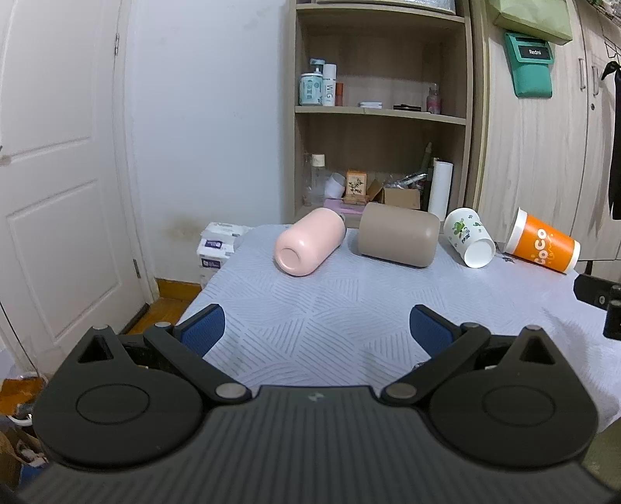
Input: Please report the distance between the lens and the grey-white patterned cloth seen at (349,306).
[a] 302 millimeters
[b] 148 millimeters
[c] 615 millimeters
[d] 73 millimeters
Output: [a]
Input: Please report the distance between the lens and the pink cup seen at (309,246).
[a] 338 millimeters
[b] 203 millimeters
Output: [a]
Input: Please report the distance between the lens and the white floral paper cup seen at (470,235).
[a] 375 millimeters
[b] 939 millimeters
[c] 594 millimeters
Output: [a]
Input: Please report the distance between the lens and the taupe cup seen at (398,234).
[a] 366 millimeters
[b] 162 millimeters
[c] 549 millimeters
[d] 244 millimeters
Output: [a]
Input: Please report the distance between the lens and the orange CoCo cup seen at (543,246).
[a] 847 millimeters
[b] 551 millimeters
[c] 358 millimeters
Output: [c]
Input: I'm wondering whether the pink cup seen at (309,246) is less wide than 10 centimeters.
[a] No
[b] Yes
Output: [b]
